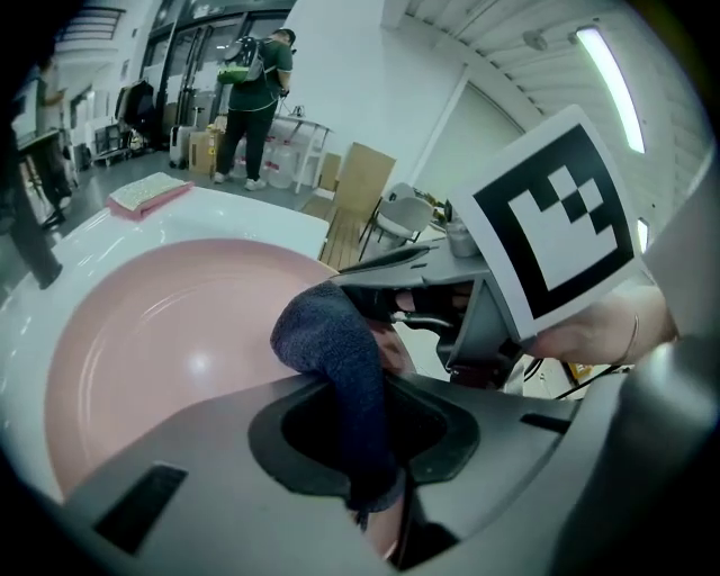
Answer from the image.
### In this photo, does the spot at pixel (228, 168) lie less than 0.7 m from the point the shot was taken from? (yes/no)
No.

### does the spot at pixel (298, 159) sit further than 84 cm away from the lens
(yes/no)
Yes.

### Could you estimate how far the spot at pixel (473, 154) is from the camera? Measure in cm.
192.8 cm.

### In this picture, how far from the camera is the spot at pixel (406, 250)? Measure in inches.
5.8 in.

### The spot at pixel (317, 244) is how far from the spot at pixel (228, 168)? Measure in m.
2.011 m.

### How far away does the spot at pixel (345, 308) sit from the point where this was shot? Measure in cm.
10.5 cm.

